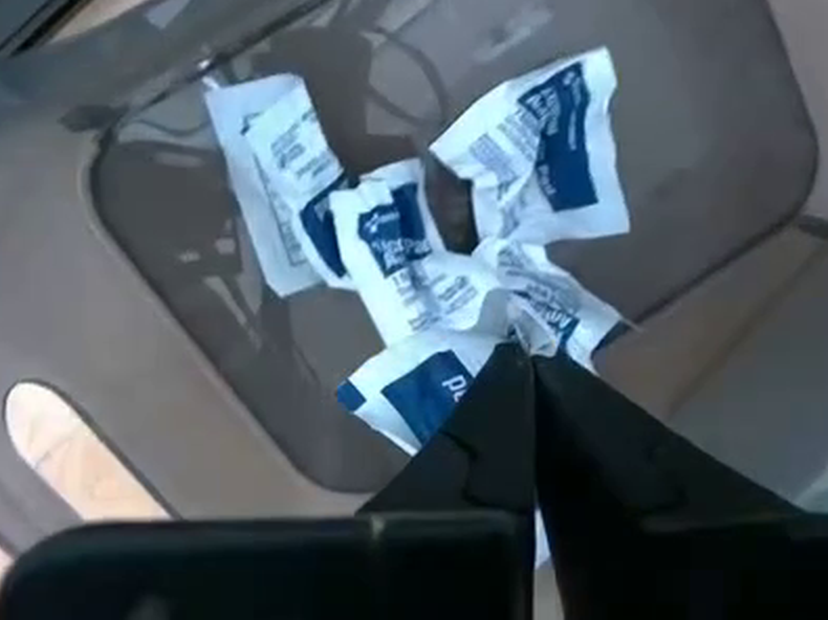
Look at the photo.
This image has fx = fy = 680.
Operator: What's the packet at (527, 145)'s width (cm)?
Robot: 4.2
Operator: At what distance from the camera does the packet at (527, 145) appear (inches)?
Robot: 6.6
